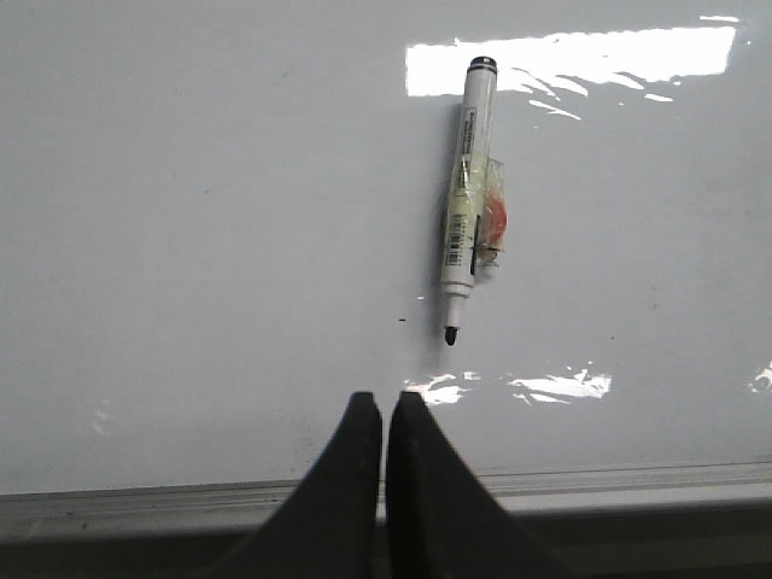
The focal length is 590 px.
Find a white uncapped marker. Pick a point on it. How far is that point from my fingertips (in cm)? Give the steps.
Where the fingertips would meet: at (384, 434), depth ≈ 11.6 cm
White uncapped marker: at (467, 194), depth ≈ 26.3 cm
Forward = object depth - fingertip depth = 26.3 - 11.6 = 14.7 cm
Right of the fingertips ≈ 3.6 cm
Down from the fingertips ≈ -6.4 cm
Distance = sqrt(forward^2 + right^2 + down^2) = sqrt(14.7^2 + 3.6^2 + (-6.4)^2) = 16.4 cm
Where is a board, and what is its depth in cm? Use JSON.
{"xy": [182, 241], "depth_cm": 27.7}
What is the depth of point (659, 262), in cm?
28.7
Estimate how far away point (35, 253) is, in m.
0.272
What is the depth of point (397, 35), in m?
0.305
